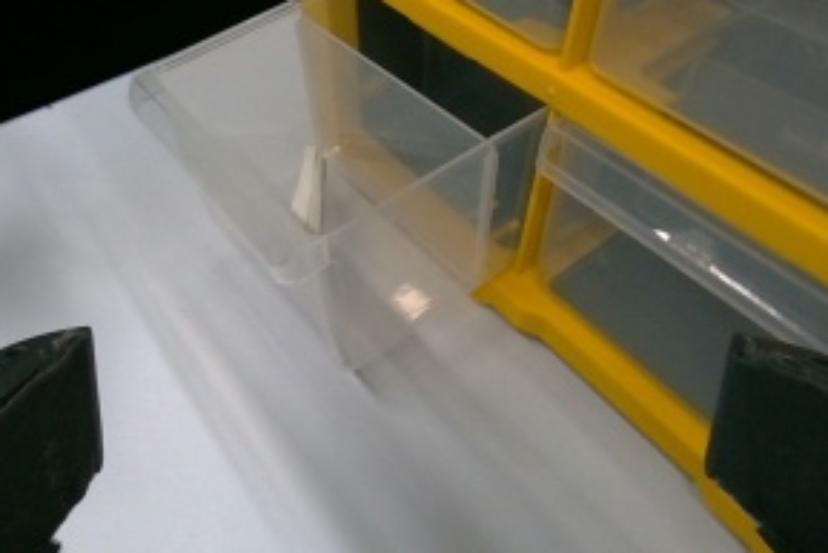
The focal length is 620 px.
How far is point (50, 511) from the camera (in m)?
0.077
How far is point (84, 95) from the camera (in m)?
0.401
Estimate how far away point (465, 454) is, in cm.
23.7
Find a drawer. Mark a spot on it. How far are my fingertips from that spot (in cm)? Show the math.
Where the fingertips would meet: pixel (388, 348), depth ≈ 11.2 cm
Drawer: pixel (359, 190), depth ≈ 30.9 cm
Forward = object depth - fingertip depth = 30.9 - 11.2 = 19.7 cm
Right of the fingertips ≈ 0.1 cm
Down from the fingertips ≈ -6.4 cm
Distance = sqrt(forward^2 + right^2 + down^2) = sqrt(19.7^2 + 0.1^2 + (-6.4)^2) = 20.7 cm
